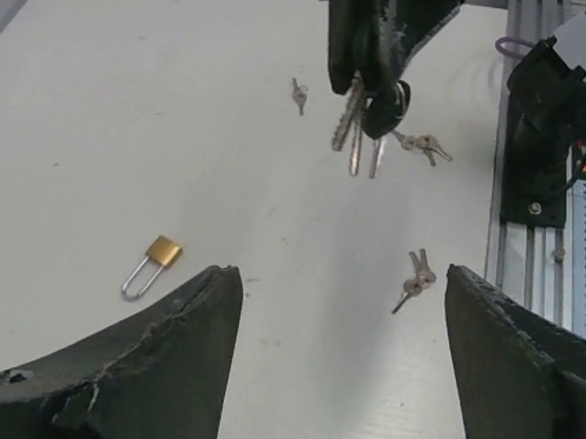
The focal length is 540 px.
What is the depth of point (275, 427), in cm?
48.3
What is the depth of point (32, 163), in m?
0.639
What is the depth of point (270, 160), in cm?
63.8
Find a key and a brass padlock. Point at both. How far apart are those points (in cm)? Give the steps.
Key: at (413, 289), depth ≈ 55.1 cm
Brass padlock: at (165, 251), depth ≈ 56.3 cm
Offset in the image plane ≈ 26.0 cm
Depth offset = 56.3 - 55.1 = 1.2 cm
Straight-line distance = √(offset in the image plane² + depth offset²) = √(26.0² + 1.2²) = 26.0 cm
